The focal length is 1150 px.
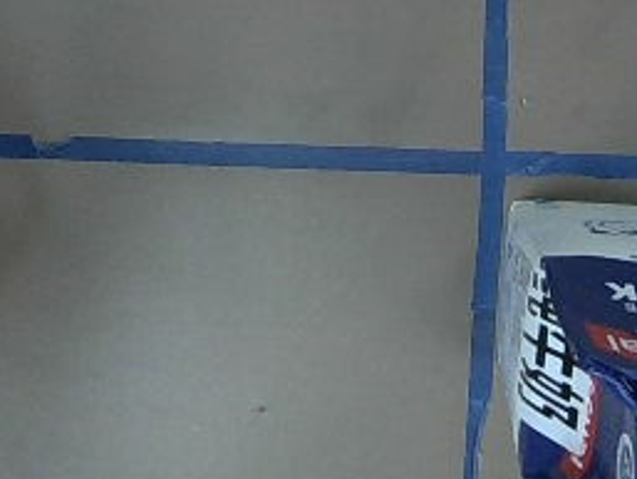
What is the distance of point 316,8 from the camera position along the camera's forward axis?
1.513 ft

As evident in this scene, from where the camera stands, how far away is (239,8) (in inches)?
18.28

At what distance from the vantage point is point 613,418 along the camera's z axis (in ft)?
1.028

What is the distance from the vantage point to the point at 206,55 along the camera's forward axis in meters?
0.469

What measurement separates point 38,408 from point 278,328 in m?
0.108

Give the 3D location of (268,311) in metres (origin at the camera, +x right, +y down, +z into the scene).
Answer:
(-0.020, 0.030, 0.490)

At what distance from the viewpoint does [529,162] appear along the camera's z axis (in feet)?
1.529

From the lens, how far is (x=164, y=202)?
484 mm

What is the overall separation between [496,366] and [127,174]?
0.173 m

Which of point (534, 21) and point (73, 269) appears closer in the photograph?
point (534, 21)

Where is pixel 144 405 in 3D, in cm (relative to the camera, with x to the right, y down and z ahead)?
(-7.3, 7.0, 50.3)

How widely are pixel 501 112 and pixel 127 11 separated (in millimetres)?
157

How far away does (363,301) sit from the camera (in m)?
0.485

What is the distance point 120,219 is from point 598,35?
21.0cm

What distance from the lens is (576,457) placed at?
34.1 cm

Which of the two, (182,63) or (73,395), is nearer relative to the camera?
(182,63)

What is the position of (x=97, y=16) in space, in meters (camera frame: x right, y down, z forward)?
(-0.088, -0.090, 0.470)

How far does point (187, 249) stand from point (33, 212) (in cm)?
6.5

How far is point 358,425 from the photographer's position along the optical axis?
49.7cm

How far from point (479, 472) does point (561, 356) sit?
160 mm
